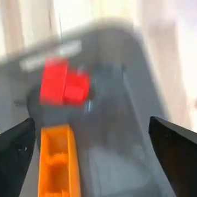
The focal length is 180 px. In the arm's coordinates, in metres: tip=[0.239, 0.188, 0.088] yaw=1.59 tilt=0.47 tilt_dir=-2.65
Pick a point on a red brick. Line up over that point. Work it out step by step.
Red brick: at (64, 82)
Where the gripper would land: (107, 117)
Gap right in the picture ≈ -0.028 m
Gap up in the picture ≈ 0.032 m
Picture right, in the arm's axes = (cos(yaw), sin(yaw)) = (cos(1.59), sin(1.59)) = (-0.019, 1.000)
Picture up, in the arm's axes = (-sin(yaw), cos(yaw)) = (-1.000, -0.019)
Move = gap right × picture right + gap up × picture up = -0.028 × (-0.019, 1.000) + 0.032 × (-1.000, -0.019) = (-0.031, -0.029) m
Target = tip + move = (0.239, 0.188) + (-0.031, -0.029) = (0.208, 0.159) m
Length of the move = √((-0.031)² + (-0.029)²) = 0.042 m
Lined up before the move (within 0.02 m)? 0.042 ≥ 0.02, so no
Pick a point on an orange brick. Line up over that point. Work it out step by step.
Orange brick: at (59, 161)
Where the gripper would land: (107, 117)
Gap right in the picture ≈ -0.045 m
Gap up in the picture ≈ -0.042 m
Picture right, in the arm's axes = (cos(yaw), sin(yaw)) = (cos(1.59), sin(1.59)) = (-0.019, 1.000)
Picture up, in the arm's axes = (-sin(yaw), cos(yaw)) = (-1.000, -0.019)
Move = gap right × picture right + gap up × picture up = -0.045 × (-0.019, 1.000) + (-0.042) × (-1.000, -0.019) = (0.043, -0.044) m
Target = tip + move = (0.239, 0.188) + (0.043, -0.044) = (0.282, 0.144) m
Length of the move = √(0.043² + (-0.044)²) = 0.062 m
Lined up before the move (within 0.02 m)? 0.062 ≥ 0.02, so no
